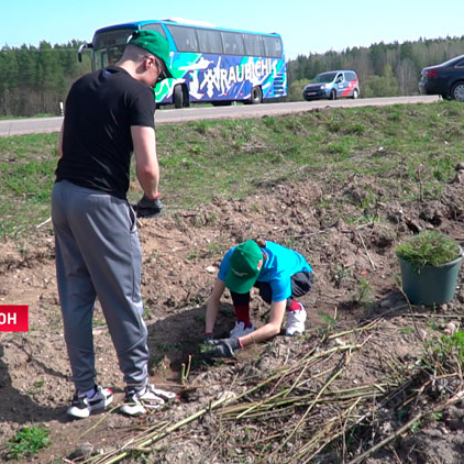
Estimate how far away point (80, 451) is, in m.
2.900
